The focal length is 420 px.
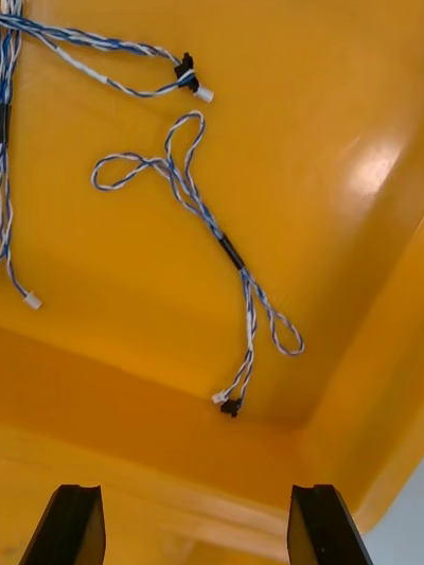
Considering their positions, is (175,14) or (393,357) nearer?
(175,14)

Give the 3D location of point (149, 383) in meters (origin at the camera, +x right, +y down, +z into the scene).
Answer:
(-0.035, 0.057, 0.234)

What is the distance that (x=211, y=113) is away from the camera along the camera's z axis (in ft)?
0.65

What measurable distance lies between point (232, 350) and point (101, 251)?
90 millimetres

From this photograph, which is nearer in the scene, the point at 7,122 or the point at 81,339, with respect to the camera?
the point at 7,122

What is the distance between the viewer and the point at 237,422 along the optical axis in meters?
0.24

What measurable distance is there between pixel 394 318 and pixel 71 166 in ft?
0.59

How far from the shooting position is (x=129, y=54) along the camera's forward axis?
0.19m

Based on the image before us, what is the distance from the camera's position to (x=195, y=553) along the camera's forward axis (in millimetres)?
277

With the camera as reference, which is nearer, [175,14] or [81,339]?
[175,14]

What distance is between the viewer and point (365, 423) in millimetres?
212

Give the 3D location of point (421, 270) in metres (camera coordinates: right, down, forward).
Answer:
(0.106, -0.006, 0.214)

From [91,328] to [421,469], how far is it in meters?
0.24

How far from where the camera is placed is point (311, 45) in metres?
0.20

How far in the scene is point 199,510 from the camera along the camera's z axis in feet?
0.61

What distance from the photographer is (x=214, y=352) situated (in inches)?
9.26

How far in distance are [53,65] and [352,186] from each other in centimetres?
15.3

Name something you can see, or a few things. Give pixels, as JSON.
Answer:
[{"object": "blue-and-white cables", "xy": [205, 216]}]
